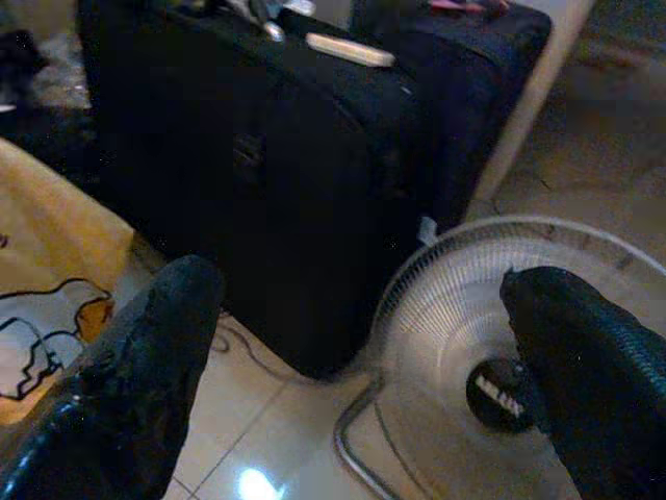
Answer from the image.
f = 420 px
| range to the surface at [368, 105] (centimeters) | 50.2 |
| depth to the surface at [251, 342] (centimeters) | 88.7 |
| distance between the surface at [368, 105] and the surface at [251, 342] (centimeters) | 57.7 |
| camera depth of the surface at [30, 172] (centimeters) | 52.6 |
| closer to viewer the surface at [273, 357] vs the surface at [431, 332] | surface at [431, 332] |
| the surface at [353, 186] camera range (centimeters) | 52.5 |
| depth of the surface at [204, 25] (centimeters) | 57.7 |
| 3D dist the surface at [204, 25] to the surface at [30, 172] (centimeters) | 29.7 |
